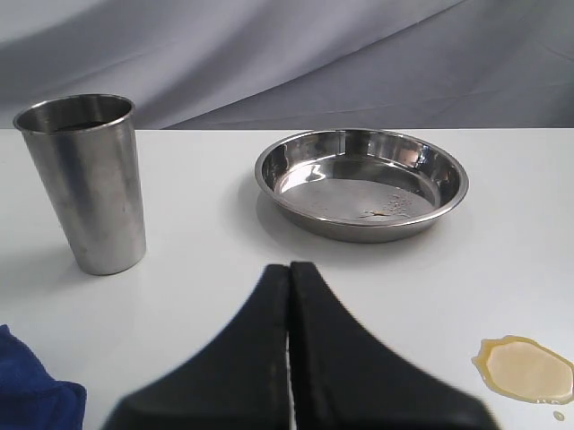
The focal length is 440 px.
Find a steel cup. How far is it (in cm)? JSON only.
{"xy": [86, 183], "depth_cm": 33.5}
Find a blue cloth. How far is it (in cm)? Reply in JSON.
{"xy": [31, 391], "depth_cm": 26.5}
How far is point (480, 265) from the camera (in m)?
0.402
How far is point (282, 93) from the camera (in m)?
0.977
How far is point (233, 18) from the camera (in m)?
0.872
